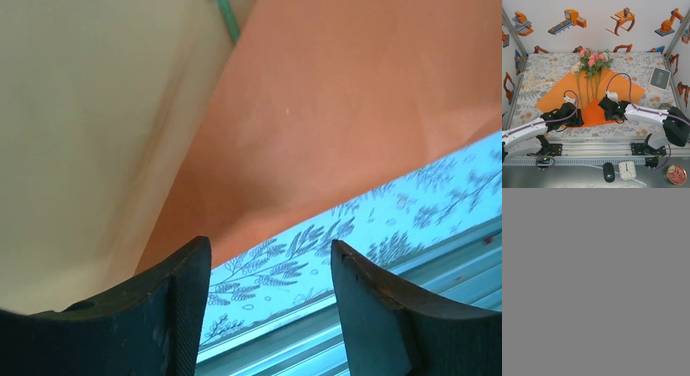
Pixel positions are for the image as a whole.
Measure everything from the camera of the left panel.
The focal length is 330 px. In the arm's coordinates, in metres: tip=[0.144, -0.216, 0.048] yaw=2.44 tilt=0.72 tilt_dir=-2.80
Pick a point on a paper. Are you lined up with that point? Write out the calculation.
Paper: pixel (355, 110)
Going straight down, the gripper lands at: (242, 219)
Error right in the image: about 0.069 m
Error up in the image: about 0.058 m
Image right, in the arm's axes = (cos(yaw), sin(yaw)) = (cos(2.44), sin(2.44)) = (-0.764, 0.645)
Image up, in the arm's axes = (-sin(yaw), cos(yaw)) = (-0.645, -0.764)
Move = error right * image right + error up * image up = 0.069 * (-0.764, 0.645) + 0.058 * (-0.645, -0.764) = (-0.090, 0.000) m
New position = tip + move = (0.144, -0.216) + (-0.090, 0.000) = (0.054, -0.216) m
Distance to move = sqrt((-0.090)^2 + 0.000^2) = 0.090 m
Lined up (within 0.02 m)? 0.090 >= 0.02, so no
